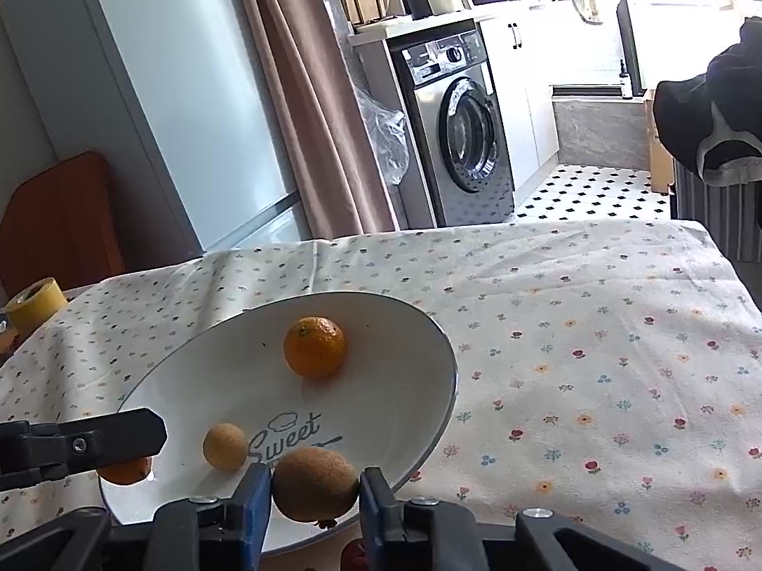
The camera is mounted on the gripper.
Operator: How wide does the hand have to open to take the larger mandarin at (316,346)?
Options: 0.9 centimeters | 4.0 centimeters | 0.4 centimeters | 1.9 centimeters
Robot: 4.0 centimeters
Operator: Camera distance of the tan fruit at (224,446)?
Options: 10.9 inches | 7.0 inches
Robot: 10.9 inches
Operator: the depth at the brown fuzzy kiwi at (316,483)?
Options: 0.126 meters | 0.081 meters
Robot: 0.126 meters
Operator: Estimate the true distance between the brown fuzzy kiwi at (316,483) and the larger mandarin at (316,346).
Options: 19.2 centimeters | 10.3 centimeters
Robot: 19.2 centimeters
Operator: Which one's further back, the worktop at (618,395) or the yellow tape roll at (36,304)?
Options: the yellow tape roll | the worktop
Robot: the yellow tape roll
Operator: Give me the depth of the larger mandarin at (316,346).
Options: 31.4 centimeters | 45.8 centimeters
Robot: 31.4 centimeters
